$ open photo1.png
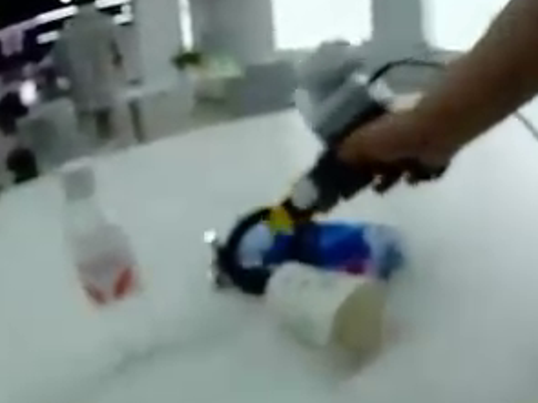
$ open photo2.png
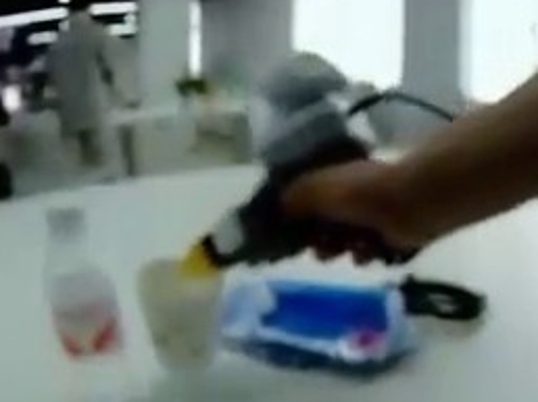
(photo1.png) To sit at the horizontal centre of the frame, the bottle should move right.
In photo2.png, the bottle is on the left.
